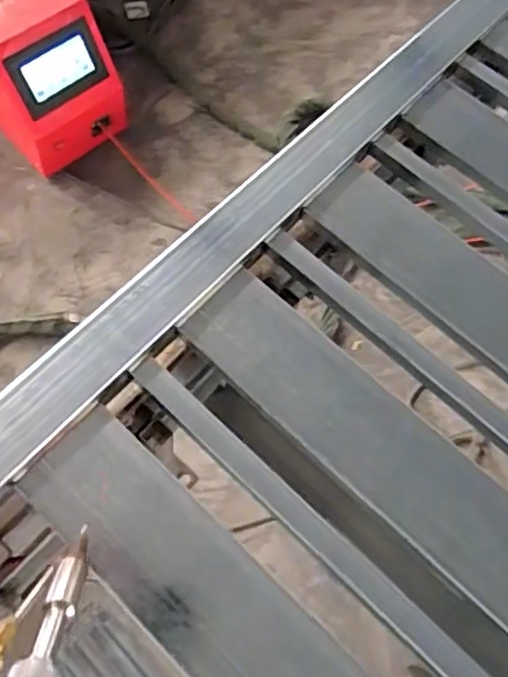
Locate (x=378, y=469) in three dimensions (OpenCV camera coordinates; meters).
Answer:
(0.093, 0.093, 0.514)

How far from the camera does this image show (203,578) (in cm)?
47.4

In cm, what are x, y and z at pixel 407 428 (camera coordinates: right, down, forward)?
(11.8, 6.4, 52.2)

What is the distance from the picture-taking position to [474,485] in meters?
0.512

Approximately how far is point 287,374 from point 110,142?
1.243 m

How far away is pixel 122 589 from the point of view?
47.5cm

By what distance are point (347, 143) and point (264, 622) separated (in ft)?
1.319

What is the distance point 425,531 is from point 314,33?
1763mm

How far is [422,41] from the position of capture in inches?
26.01

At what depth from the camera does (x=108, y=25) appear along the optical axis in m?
1.746

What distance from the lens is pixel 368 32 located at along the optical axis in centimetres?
185.6

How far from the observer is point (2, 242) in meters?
1.476

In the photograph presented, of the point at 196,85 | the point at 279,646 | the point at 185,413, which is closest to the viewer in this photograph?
the point at 279,646

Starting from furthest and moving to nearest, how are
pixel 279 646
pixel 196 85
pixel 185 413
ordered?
pixel 196 85, pixel 185 413, pixel 279 646

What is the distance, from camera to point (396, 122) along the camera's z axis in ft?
2.119

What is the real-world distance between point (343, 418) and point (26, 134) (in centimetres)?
124.2

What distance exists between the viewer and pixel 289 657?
0.466 m

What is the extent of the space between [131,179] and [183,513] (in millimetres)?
1247

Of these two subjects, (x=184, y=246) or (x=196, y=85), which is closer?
(x=184, y=246)

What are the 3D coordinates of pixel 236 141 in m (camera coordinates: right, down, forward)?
(-0.045, -0.529, 1.657)

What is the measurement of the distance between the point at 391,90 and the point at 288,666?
1.665ft

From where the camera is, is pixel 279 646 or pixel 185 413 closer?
pixel 279 646

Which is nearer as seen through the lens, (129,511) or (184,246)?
(129,511)
